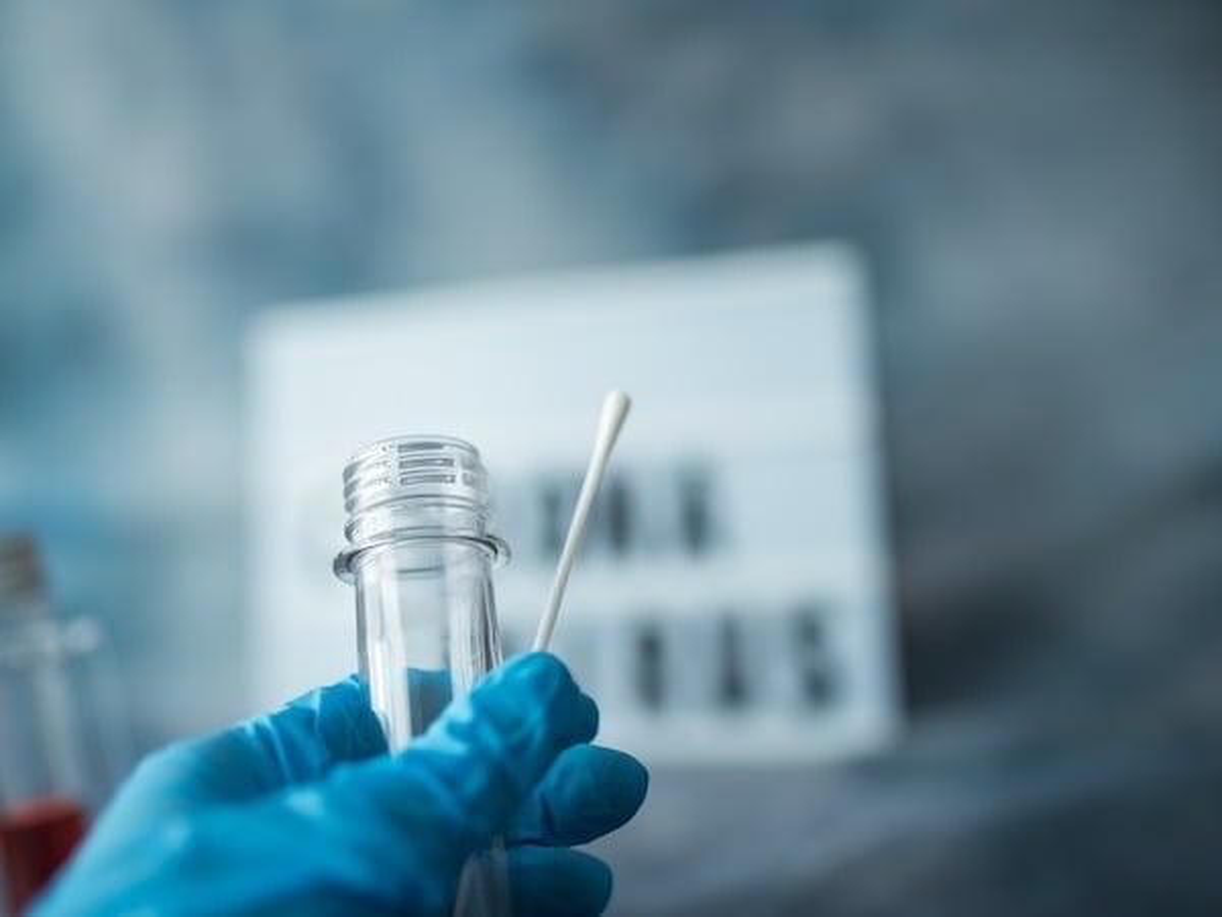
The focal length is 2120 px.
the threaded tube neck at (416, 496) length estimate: 3 cm.
